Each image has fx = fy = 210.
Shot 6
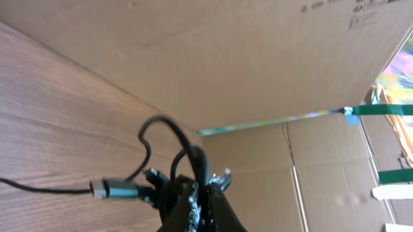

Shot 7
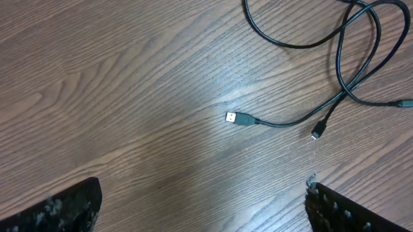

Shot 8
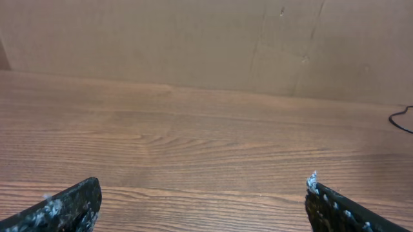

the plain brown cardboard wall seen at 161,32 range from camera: 548 millimetres
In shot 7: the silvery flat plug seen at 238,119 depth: 295 millimetres
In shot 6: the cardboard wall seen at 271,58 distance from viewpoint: 552 millimetres
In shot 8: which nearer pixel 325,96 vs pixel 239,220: pixel 239,220
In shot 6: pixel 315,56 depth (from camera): 558 millimetres
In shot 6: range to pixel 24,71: 389 millimetres
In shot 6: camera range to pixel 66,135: 441 millimetres
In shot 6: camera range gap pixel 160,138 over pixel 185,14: 373 millimetres
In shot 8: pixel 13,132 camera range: 362 millimetres
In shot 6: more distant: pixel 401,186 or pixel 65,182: pixel 401,186
